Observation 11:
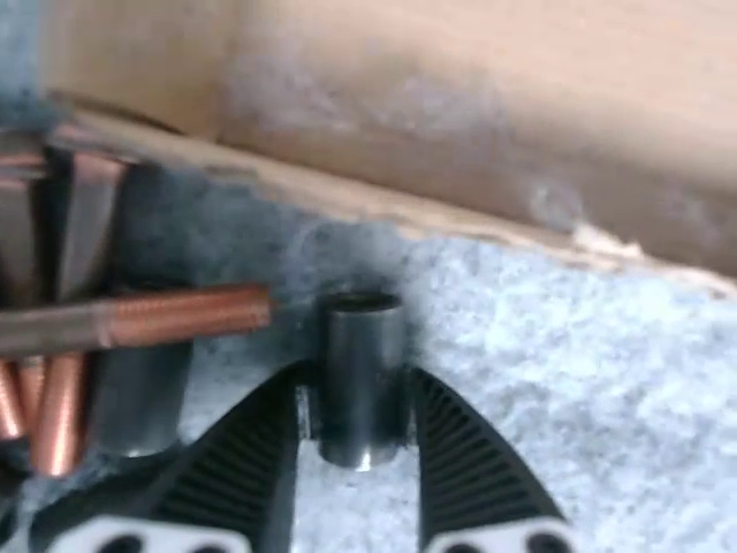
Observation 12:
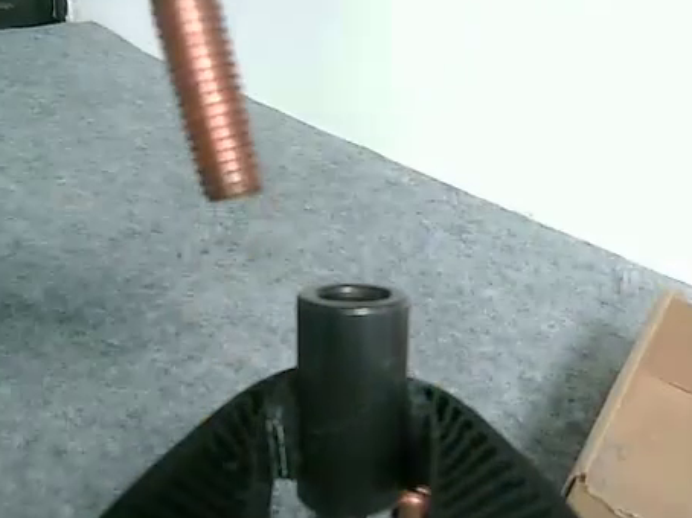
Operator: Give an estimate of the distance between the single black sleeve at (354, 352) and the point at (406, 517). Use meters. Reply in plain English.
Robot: roughly 0.168 metres
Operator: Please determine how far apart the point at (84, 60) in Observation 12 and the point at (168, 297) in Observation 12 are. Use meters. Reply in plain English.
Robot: It's about 0.384 metres.
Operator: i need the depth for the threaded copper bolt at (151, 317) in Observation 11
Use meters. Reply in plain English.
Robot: Roughly 0.099 metres.
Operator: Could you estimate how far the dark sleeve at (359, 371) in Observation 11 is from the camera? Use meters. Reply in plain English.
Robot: It's about 0.106 metres away.
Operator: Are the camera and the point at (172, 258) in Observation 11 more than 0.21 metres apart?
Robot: no
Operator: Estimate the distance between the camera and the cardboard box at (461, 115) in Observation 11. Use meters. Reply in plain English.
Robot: Estimated at 0.112 metres.
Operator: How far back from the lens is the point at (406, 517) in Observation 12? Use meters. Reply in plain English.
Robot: The camera is 0.256 metres from the point at (406, 517) in Observation 12.
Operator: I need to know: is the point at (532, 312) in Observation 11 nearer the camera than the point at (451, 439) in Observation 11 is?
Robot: no
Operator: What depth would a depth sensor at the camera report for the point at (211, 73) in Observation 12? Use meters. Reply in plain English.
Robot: Depth: 0.105 metres.
